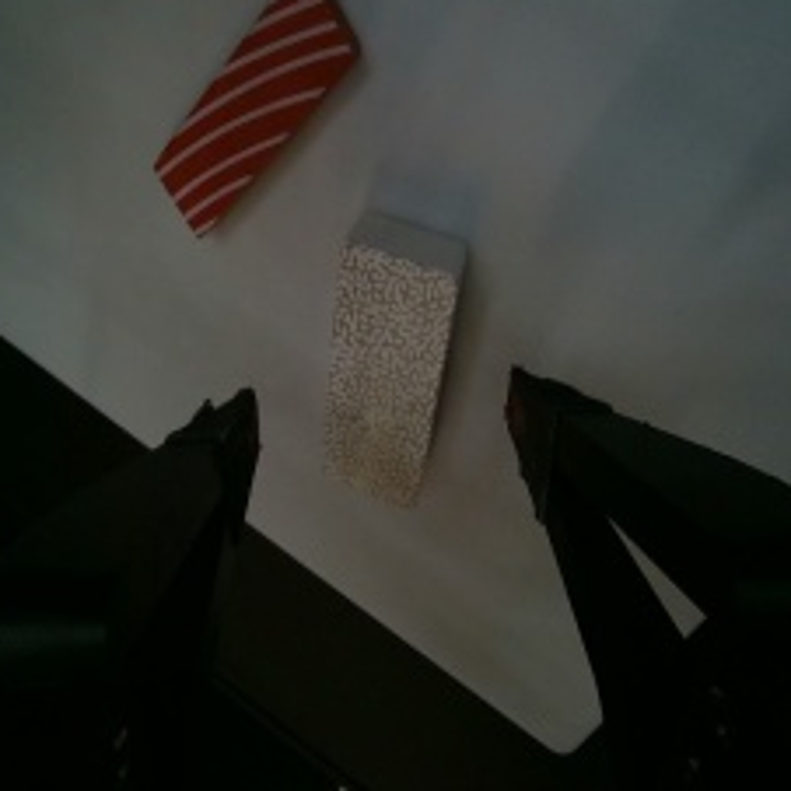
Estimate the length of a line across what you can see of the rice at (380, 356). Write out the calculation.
True size ≈ 3.6 cm
Edge pixels: (335, 348), (442, 369)
Size in pixels = √((442 − 335)² + (369 − 348)²) = 109 px
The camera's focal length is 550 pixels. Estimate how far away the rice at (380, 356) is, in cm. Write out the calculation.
Distance = focal length × true size / size in pixels = 550 × 3.6 / 109 = 18.2 cm
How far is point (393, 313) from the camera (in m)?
0.174
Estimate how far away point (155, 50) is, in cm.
19.7
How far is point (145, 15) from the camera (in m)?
0.194
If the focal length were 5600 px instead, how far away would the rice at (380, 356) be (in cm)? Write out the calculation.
Distance = focal length × true size / size in pixels = 5600 × 3.6 / 109 = 185.0 cm
